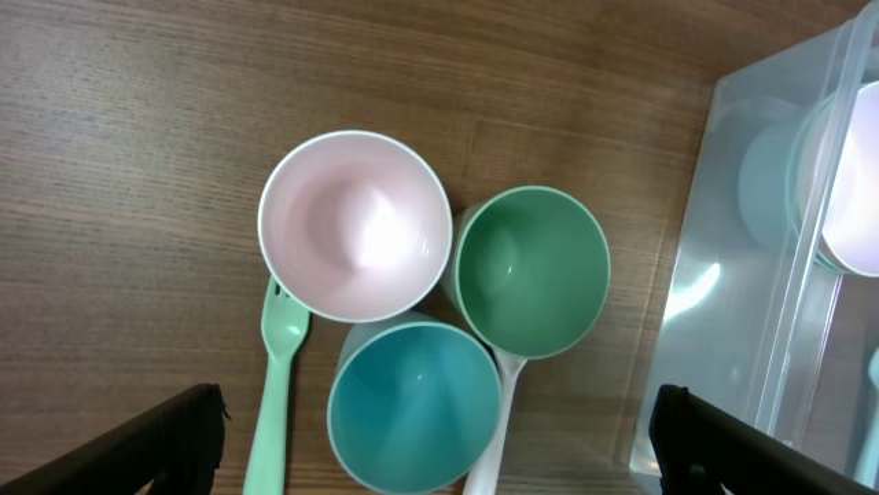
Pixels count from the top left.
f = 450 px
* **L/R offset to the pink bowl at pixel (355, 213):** 2 inches to the left
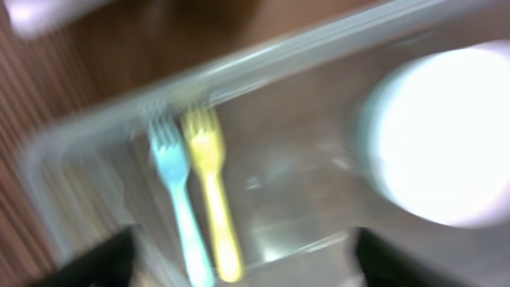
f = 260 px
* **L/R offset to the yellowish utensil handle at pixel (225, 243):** 1 inch to the left
